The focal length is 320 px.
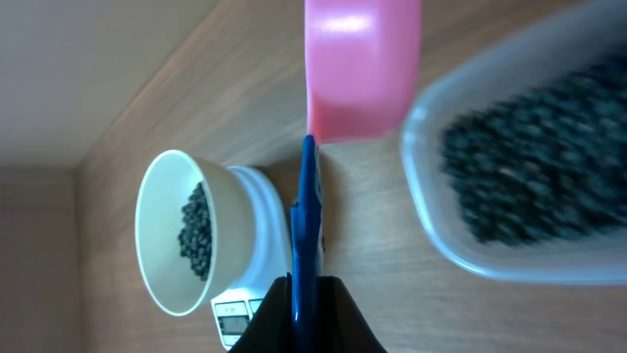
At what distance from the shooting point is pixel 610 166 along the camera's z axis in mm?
166

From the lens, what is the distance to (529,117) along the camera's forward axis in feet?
0.61

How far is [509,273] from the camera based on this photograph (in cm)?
16.0

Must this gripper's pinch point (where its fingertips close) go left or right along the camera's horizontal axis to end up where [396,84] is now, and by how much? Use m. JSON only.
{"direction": "right", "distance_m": 0.030}

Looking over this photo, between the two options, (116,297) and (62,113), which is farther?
(116,297)

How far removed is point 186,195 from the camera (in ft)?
1.30

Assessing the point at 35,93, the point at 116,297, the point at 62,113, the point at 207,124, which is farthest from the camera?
the point at 116,297

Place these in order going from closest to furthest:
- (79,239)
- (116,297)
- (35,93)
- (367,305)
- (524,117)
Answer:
(524,117) < (367,305) < (35,93) < (116,297) < (79,239)

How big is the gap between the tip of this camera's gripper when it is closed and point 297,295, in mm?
23

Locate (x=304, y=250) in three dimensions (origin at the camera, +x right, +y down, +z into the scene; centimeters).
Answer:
(-0.1, 1.8, 7.8)

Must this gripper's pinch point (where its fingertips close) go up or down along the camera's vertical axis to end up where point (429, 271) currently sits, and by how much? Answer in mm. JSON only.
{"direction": "down", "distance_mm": 42}

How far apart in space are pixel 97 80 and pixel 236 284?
486 mm

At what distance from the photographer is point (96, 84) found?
0.59 m

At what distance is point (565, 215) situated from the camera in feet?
0.57

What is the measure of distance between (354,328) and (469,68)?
160mm

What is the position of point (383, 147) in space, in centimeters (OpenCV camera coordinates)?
(6.6, -2.5, 28.4)

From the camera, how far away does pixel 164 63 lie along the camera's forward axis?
0.57 metres

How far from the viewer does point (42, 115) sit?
641 mm

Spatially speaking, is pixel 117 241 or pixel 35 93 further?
pixel 117 241

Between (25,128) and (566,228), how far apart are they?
0.92 metres

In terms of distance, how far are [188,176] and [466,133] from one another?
0.30 meters

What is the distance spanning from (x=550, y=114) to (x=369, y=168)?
0.467 ft

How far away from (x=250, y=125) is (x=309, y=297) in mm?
354

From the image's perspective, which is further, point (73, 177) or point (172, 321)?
point (73, 177)

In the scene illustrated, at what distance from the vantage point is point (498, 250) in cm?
17.8

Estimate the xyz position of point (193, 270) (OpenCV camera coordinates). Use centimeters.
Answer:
(-14.0, 11.3, 37.9)

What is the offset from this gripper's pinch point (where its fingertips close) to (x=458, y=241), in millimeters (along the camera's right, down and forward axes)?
(84, 2, 84)
